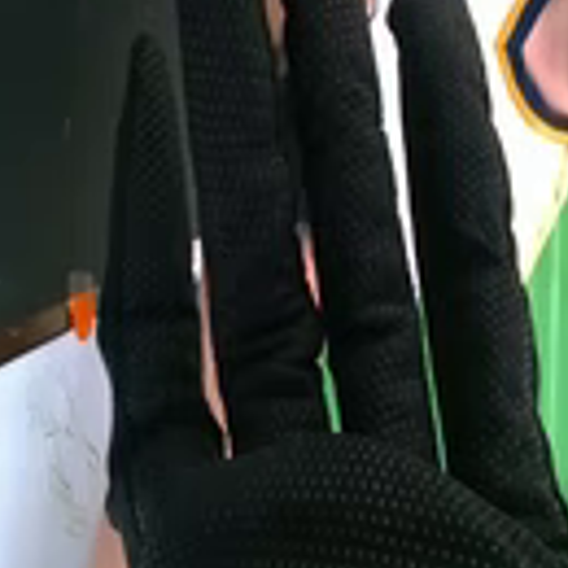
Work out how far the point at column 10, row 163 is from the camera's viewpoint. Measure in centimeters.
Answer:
19.9 cm
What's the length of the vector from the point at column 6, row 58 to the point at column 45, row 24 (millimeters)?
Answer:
21 mm
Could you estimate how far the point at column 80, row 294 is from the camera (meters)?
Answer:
0.233 m
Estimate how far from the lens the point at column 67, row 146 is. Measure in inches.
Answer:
8.8 in
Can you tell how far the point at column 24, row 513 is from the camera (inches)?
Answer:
8.3 in
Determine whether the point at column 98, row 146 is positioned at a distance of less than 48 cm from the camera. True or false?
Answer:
true
